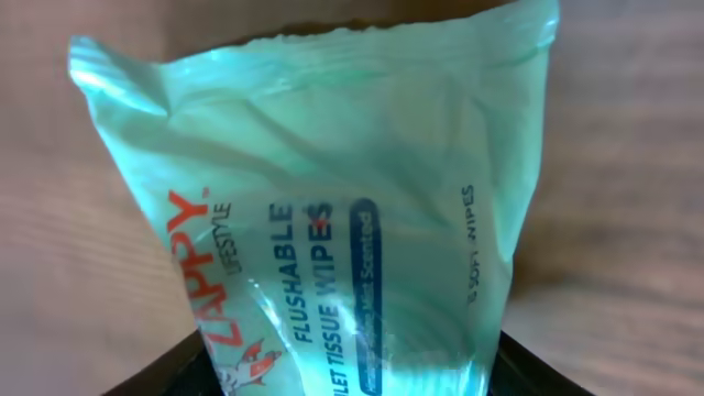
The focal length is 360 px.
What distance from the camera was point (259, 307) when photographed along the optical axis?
0.215ft

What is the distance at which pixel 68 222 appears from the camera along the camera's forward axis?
0.114m

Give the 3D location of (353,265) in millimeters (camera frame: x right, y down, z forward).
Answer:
(1, 12, 63)

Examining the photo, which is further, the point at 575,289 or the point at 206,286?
the point at 575,289

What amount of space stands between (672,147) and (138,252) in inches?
5.55

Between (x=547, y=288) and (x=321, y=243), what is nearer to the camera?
(x=321, y=243)

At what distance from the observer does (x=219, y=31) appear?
0.248ft

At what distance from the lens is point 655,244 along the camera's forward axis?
78 millimetres

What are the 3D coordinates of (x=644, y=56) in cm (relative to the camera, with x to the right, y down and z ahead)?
(5.2, -2.5, 6.2)

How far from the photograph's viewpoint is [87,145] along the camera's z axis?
0.321ft

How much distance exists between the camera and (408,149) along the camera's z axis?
0.067m

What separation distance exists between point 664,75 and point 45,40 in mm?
132

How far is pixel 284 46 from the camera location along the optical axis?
0.235 ft

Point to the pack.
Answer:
(329,220)

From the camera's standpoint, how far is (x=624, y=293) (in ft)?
0.278

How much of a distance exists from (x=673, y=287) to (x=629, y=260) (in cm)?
1.3
